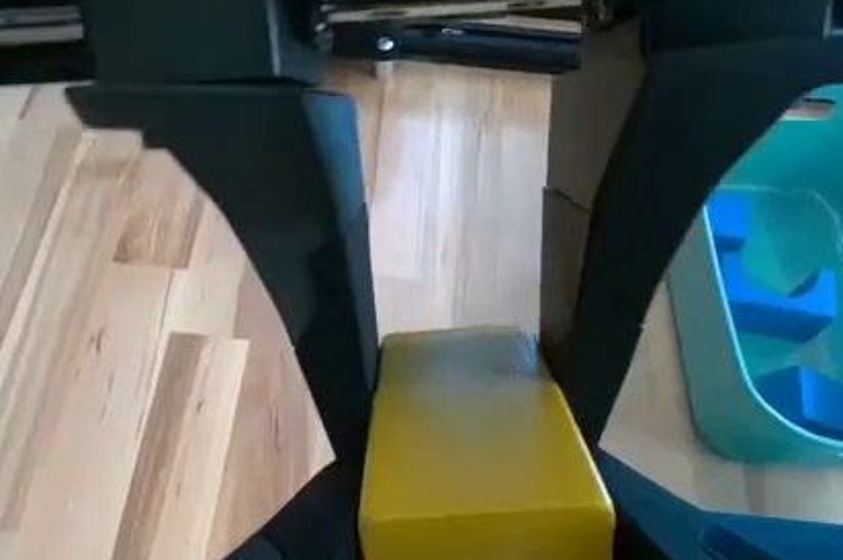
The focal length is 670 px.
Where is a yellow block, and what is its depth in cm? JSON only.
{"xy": [485, 503], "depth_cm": 7.8}
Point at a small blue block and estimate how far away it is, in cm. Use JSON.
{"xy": [817, 401], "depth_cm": 33.4}
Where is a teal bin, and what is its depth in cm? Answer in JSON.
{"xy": [827, 174], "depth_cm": 39.6}
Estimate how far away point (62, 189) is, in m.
0.397
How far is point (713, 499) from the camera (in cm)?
33.8
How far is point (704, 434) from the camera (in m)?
0.343
